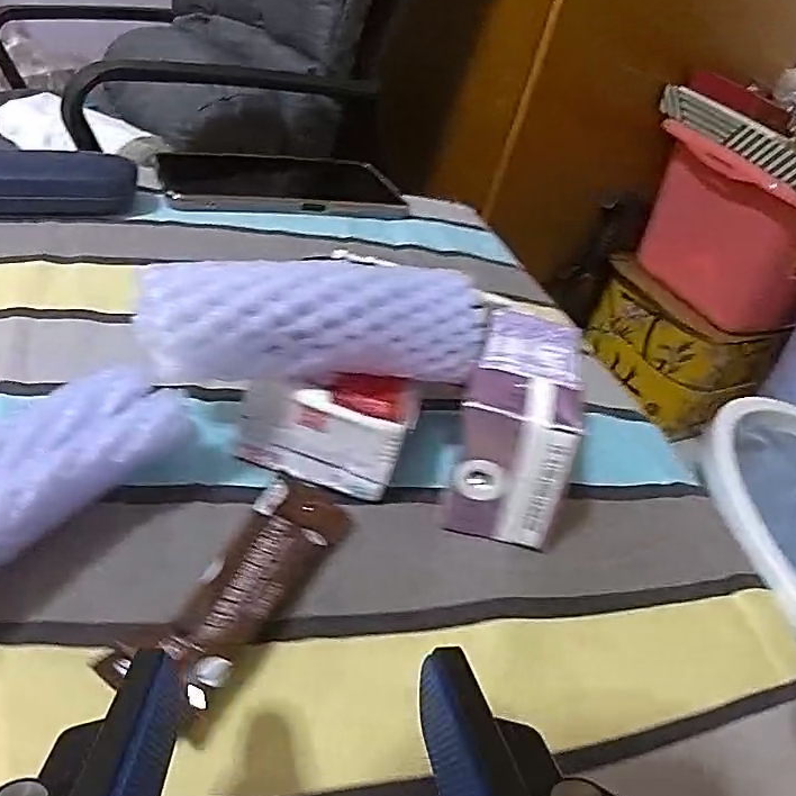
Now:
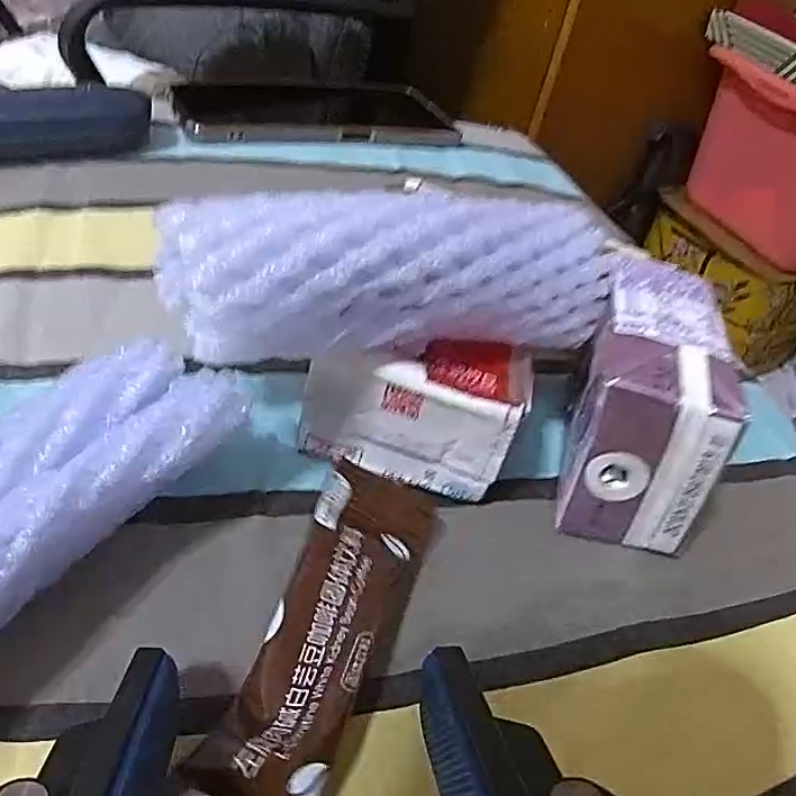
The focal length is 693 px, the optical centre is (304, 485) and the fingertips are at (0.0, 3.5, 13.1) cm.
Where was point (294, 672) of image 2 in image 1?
[217, 604]
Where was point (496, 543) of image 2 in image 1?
[392, 534]
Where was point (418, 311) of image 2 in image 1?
[322, 350]
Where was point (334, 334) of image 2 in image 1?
[258, 365]
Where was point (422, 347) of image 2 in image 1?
[328, 379]
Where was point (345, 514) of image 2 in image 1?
[279, 508]
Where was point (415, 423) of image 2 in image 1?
[324, 436]
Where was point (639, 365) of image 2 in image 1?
[497, 392]
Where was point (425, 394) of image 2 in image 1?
[331, 413]
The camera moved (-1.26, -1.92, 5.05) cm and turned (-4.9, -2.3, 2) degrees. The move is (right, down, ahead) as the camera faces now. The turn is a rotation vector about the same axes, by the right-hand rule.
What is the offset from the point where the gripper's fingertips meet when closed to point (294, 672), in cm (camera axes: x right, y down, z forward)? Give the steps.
In image 1: (217, 604)
Lens distortion: small
With the camera's turn undone = (217, 604) rotated by (4.9, 2.3, -2) degrees = (249, 546)
Shift in y = 546 - 672 = -126 px
Pixels from centre = 546 - 485 = 61 px
Depth = (focal length * move down - pixels from centre * move ahead) / shift = (693 * (-1.92) - 61 * 5.05) / (-126) = (-1330.56 - 308.05) / (-126) = -1638.61 / (-126) = 13.0 cm
Right of the camera = (x - centre x) * depth / focal length = (294 - 304) * 13.0 / 693 = -0.2 cm
Down from the camera = (y - centre y) * depth / focal length = (672 - 485) * 13.0 / 693 = 3.5 cm
From the fingertips = (right, down, depth) - fingertips = (-0.2, 3.5, 13.0) - (0.0, 3.5, 13.1) = (-0.2, 0.0, -0.1) cm
Between the fingers? yes
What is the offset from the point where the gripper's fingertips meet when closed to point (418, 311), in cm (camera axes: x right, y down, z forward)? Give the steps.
In image 1: (322, 350)
Lens distortion: small
With the camera's turn undone = (322, 350) rotated by (4.9, 2.3, -2) degrees = (345, 286)
Shift in x = 345 - 418 = -73 px
Pixels from centre = 345 - 304 = 41 px
Depth = (focal length * move right - pixels from centre * move ahead) / shift = (693 * (-1.26) - 41 * 5.05) / (-73) = (-873.18 - 207.05) / (-73) = -1080.23 / (-73) = 14.8 cm
Right of the camera = (x - centre x) * depth / focal length = (418 - 304) * 14.8 / 693 = 2.4 cm
Down from the camera = (y - centre y) * depth / focal length = (311 - 485) * 14.8 / 693 = -3.7 cm
From the fingertips = (right, down, depth) - fingertips = (2.4, -3.7, 14.8) - (0.0, 3.5, 13.1) = (2.4, -7.2, 1.7) cm
Between the fingers? no
